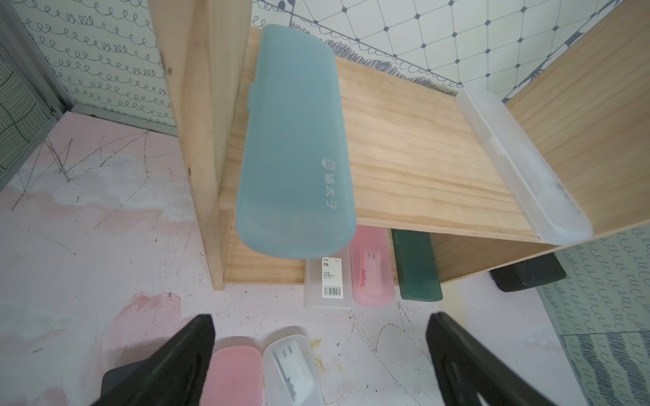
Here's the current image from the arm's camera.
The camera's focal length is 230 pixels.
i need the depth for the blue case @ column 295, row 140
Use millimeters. 158 mm.
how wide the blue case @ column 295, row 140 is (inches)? 2.8 in.
